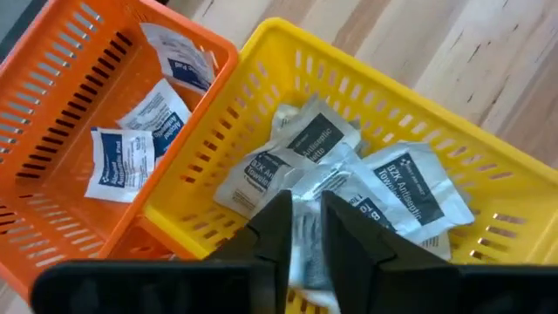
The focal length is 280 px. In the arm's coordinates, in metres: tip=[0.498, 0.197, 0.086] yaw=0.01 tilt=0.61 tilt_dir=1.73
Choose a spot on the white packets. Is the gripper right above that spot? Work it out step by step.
White packets: pixel (410, 188)
Going straight down, the gripper lands at: (308, 213)
Gap right in the image ≈ 0.050 m
Gap up in the image ≈ 0.011 m
Image right, in the arm's axes = (cos(yaw), sin(yaw)) = (cos(0.01), sin(0.01)) = (1.000, 0.010)
Image up, in the arm's axes = (-sin(yaw), cos(yaw)) = (-0.010, 1.000)
Move = gap right × image right + gap up × image up = 0.050 × (1.000, 0.010) + 0.011 × (-0.010, 1.000) = (0.050, 0.011) m
Goal = tip + move = (0.498, 0.197) + (0.050, 0.011) = (0.548, 0.208) m
Distance to move = √(0.050² + 0.011²) = 0.051 m
Lined up (within 0.02 m)? 0.051 ≥ 0.02, so no
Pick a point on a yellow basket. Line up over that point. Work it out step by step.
Yellow basket: pixel (488, 166)
Going straight down, the gripper lands at: (308, 213)
Gap right in the image ≈ 0.082 m
Gap up in the image ≈ 0.020 m
Image right, in the arm's axes = (cos(yaw), sin(yaw)) = (cos(0.01), sin(0.01)) = (1.000, 0.010)
Image up, in the arm's axes = (-sin(yaw), cos(yaw)) = (-0.010, 1.000)
Move = gap right × image right + gap up × image up = 0.082 × (1.000, 0.010) + 0.020 × (-0.010, 1.000) = (0.082, 0.021) m
Goal = tip + move = (0.498, 0.197) + (0.082, 0.021) = (0.580, 0.218) m
Distance to move = √(0.082² + 0.021²) = 0.085 m
Lined up to begin with (within 0.02 m)? 0.085 ≥ 0.02, so no
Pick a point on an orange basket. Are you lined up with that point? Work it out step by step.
Orange basket: pixel (60, 104)
Going straight down, the gripper lands at: (308, 213)
Gap right in the image ≈ -0.158 m
Gap up in the image ≈ 0.071 m
Image right, in the arm's axes = (cos(yaw), sin(yaw)) = (cos(0.01), sin(0.01)) = (1.000, 0.010)
Image up, in the arm's axes = (-sin(yaw), cos(yaw)) = (-0.010, 1.000)
Move = gap right × image right + gap up × image up = -0.158 × (1.000, 0.010) + 0.071 × (-0.010, 1.000) = (-0.159, 0.069) m
Goal = tip + move = (0.498, 0.197) + (-0.159, 0.069) = (0.339, 0.266) m
Distance to move = √((-0.159)² + 0.069²) = 0.173 m
Lined up (within 0.02 m)? 0.173 ≥ 0.02, so no
